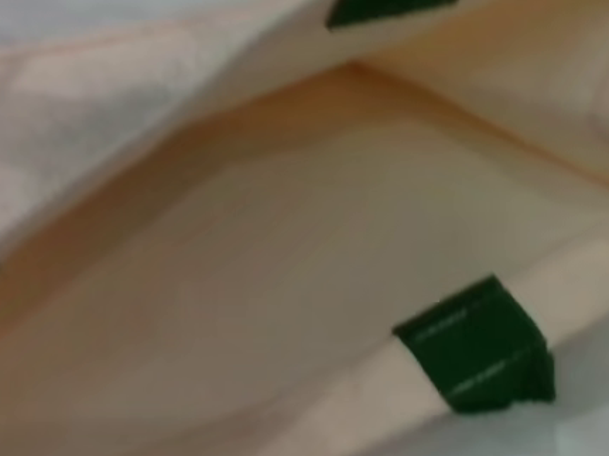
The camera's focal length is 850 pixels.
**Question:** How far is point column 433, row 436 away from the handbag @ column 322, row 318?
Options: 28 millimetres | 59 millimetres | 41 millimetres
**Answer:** 59 millimetres

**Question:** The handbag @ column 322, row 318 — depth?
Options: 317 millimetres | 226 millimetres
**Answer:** 317 millimetres

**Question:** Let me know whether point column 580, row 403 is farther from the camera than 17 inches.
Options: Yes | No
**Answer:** No

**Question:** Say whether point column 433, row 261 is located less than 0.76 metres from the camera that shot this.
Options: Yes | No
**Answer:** Yes

